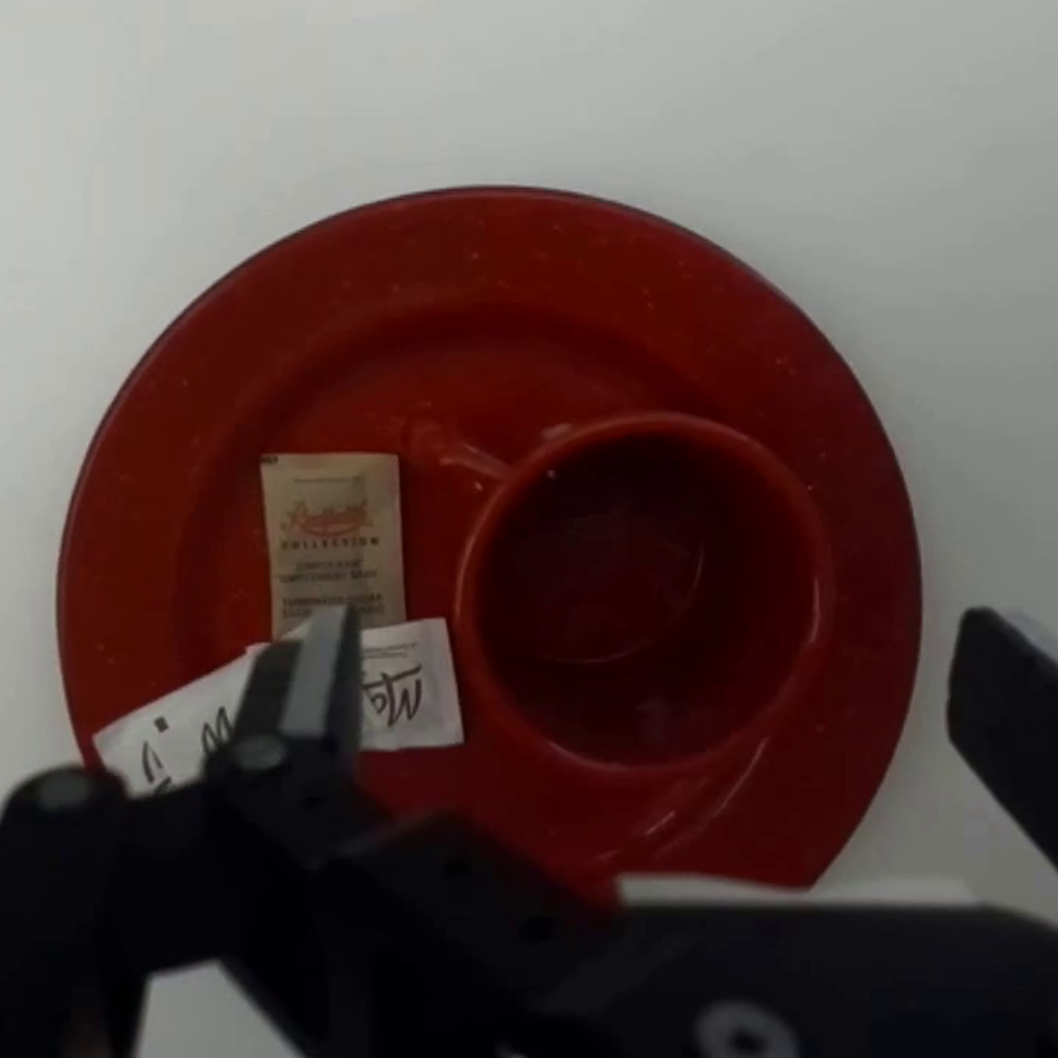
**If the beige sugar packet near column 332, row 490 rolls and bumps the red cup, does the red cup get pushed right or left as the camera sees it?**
Right

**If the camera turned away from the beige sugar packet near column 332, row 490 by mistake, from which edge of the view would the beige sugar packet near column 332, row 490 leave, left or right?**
Left

